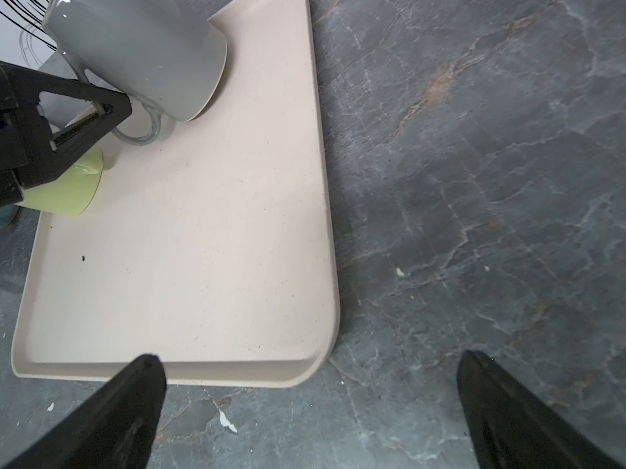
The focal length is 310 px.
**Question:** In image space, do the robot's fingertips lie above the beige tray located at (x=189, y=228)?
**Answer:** No.

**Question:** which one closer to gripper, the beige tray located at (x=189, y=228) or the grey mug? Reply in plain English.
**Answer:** Pretty sure it's the beige tray.

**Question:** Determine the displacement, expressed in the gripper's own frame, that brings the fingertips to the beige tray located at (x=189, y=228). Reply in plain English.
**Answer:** You'd move 9.6 cm left, 4.2 cm down and 13.9 cm forward.

